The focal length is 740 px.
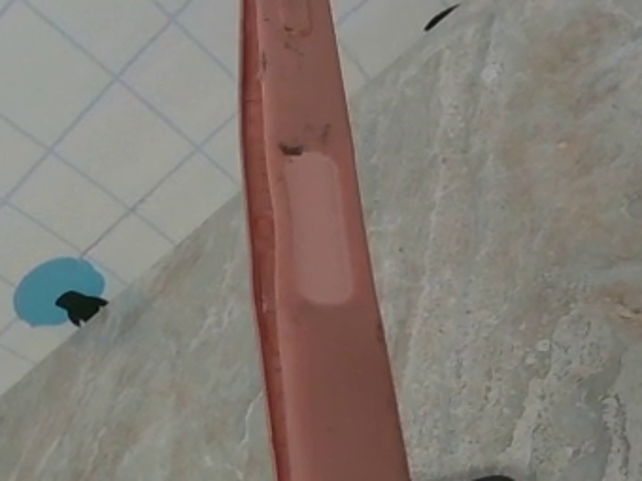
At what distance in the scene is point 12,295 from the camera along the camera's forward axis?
0.632 metres

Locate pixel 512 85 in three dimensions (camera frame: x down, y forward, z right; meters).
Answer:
(-0.084, 0.402, 0.104)

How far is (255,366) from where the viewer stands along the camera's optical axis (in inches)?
16.68

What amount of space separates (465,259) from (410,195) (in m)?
0.072

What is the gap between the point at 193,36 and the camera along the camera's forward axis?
1.683ft

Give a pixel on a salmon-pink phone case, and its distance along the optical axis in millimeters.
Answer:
[316, 308], 73 millimeters

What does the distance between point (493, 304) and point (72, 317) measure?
1.453 feet

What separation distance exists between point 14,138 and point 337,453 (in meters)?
0.535

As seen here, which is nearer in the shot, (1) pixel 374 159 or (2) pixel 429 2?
(1) pixel 374 159

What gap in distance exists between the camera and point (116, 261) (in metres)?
0.622

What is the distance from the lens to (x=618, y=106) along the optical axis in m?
0.337

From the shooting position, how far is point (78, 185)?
0.574m

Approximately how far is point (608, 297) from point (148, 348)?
34.4cm

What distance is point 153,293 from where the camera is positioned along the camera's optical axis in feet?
1.881

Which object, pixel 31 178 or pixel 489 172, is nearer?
pixel 489 172

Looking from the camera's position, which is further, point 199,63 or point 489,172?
point 199,63

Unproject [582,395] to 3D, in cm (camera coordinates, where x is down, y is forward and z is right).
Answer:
(5.7, 26.6, 9.7)

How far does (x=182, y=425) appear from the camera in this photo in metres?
0.443
